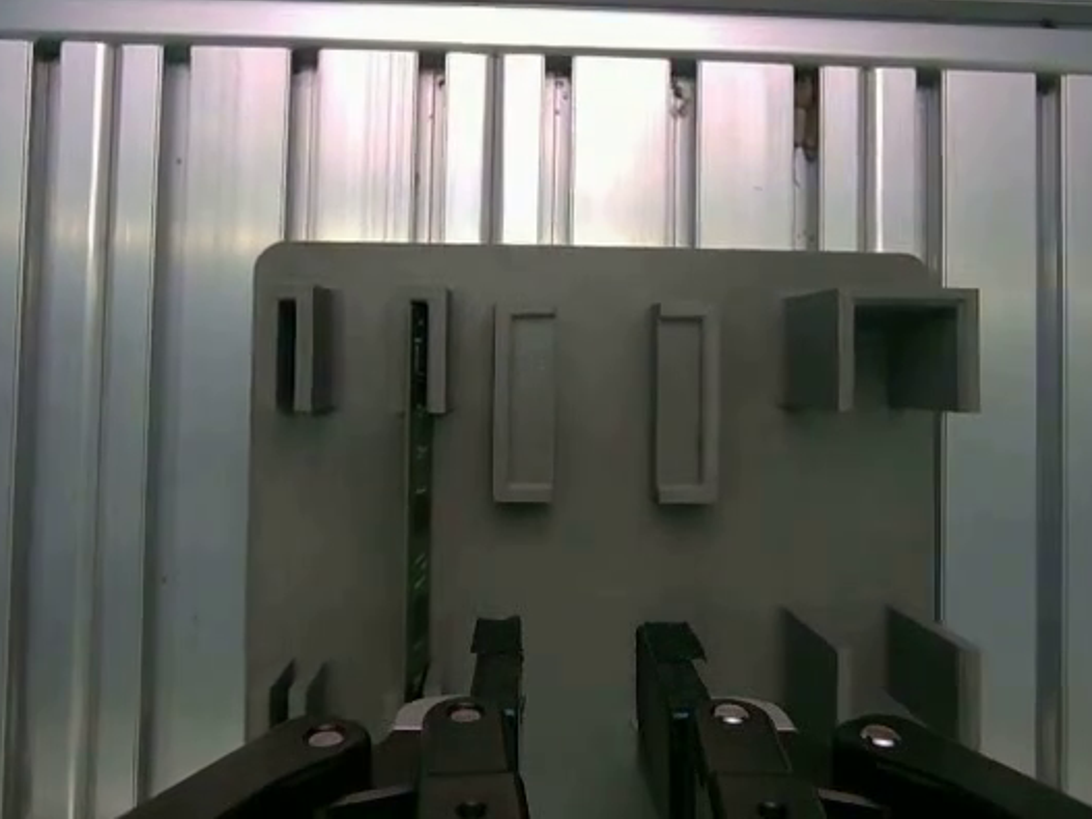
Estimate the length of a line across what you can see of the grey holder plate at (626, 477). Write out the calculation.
True size ≈ 20.7 cm
Edge pixels: (252, 525), (935, 540)
Size in pixels = √((935 - 252)² + (540 - 525)²) = 683 px
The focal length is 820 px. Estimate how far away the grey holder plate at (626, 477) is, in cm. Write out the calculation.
Distance = focal length × true size / size in pixels = 820 × 20.7 / 683 = 24.9 cm
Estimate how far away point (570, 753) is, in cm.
24.3
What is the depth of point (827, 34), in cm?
26.2
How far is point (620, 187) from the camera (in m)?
0.26
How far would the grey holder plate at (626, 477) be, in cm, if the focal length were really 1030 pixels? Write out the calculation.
Distance = focal length × true size / size in pixels = 1030 × 20.7 / 683 = 31.2 cm
